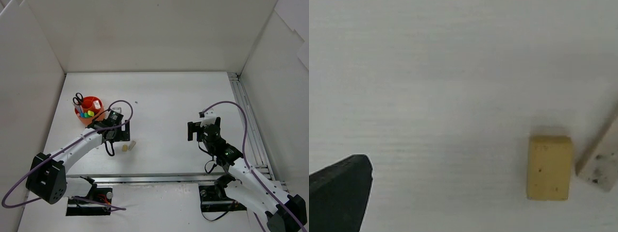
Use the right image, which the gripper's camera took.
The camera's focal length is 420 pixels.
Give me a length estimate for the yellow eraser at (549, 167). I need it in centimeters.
3.4 cm
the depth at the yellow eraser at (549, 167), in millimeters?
211 mm
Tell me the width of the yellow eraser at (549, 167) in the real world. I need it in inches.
0.9 in
